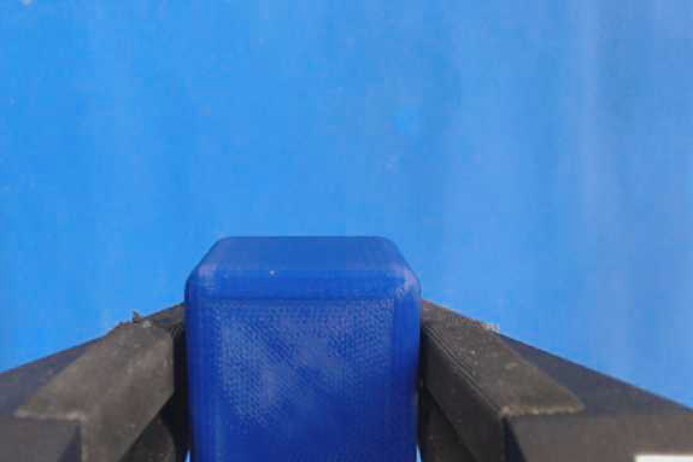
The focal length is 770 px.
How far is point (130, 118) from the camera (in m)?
0.344
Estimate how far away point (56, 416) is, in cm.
9.5
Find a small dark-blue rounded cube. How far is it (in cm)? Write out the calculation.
Pixel: (301, 368)
Endpoints: (187, 366), (418, 366)
Apparent size = 418 - 187 = 231 px
True size ≈ 3.9 cm
Distance = focal length * true size / apparent size = 770 * 3.9 / 231 = 13.0 cm
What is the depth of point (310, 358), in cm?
12.7
